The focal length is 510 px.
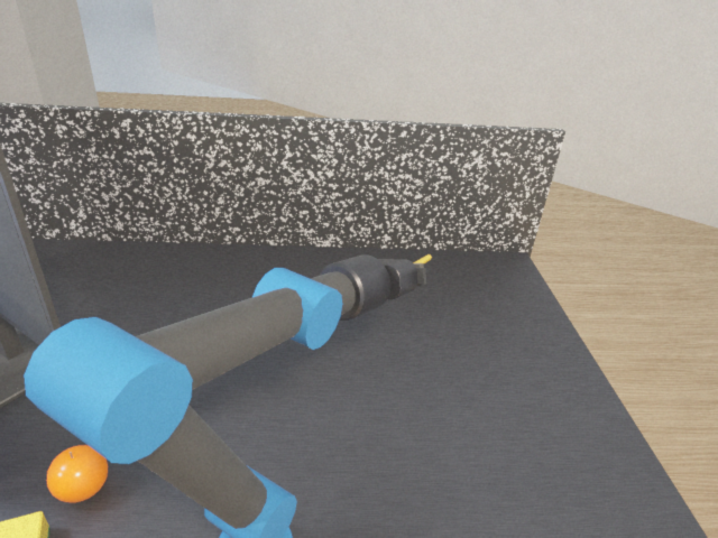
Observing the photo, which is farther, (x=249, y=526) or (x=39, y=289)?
(x=39, y=289)

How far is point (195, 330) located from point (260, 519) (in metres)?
0.246

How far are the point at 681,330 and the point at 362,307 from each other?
6.827 ft

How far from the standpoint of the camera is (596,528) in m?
0.658

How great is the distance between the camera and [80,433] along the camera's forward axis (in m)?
0.286

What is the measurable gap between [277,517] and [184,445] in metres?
0.210

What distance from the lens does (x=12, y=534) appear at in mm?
572

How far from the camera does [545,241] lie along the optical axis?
2736mm

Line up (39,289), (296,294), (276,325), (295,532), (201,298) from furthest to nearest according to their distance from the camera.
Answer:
(201,298) > (295,532) > (39,289) > (296,294) > (276,325)

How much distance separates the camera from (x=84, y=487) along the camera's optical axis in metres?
0.620

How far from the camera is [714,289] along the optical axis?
242.9 cm

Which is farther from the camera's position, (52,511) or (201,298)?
(201,298)

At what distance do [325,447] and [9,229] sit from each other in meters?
0.487

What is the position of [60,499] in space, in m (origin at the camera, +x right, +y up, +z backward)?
(-0.366, -0.282, -0.622)

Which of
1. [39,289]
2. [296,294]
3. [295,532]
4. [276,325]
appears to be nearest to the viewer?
[276,325]

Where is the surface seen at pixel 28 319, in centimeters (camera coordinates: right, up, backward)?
(-42.5, -6.6, -65.4)

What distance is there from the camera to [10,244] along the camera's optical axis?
1.891ft

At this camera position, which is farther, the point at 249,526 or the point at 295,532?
the point at 295,532

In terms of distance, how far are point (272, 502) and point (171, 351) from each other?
0.847 feet

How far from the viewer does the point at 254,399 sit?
2.644 ft

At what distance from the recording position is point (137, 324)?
3.087 feet

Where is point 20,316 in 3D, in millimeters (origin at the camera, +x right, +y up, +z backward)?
(-444, -63, -667)

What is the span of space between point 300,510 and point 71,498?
0.278m
